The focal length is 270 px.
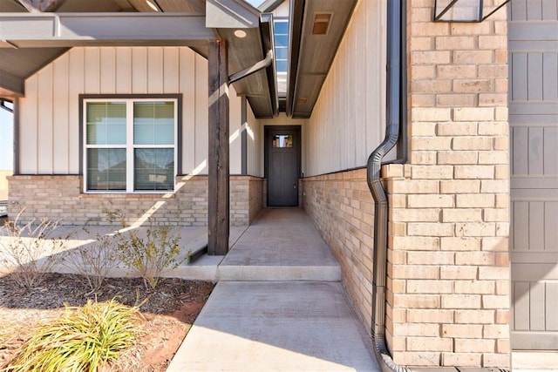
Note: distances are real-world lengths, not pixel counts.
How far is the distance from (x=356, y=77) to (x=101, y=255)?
152 inches

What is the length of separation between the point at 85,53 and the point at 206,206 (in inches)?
167

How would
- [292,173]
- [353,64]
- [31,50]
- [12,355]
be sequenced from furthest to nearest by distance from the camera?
[292,173] → [31,50] → [353,64] → [12,355]

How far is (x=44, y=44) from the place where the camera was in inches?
141

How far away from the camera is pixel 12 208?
5.97 m

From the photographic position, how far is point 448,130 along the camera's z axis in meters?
1.69

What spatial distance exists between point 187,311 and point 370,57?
2831mm

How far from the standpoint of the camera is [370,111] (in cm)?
238

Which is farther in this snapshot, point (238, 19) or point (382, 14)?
point (238, 19)

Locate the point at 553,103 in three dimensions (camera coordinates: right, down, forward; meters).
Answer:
(1.91, -0.58, 1.86)

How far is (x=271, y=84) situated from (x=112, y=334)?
4793 millimetres

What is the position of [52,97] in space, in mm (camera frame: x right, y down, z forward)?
(-4979, -1957, 5867)

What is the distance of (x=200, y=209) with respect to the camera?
577cm

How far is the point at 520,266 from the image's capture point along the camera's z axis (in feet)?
6.18

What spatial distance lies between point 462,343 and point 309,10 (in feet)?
11.0

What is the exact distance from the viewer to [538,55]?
1874 mm

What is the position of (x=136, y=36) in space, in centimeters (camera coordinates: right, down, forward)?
(-182, -192, 341)

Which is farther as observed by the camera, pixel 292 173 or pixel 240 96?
pixel 292 173

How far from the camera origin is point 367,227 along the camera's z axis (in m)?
2.16

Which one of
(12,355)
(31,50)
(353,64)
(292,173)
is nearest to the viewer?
(12,355)

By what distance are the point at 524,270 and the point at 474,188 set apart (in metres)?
0.79

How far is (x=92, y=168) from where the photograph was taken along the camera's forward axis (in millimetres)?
5922

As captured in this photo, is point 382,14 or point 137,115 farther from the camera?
point 137,115
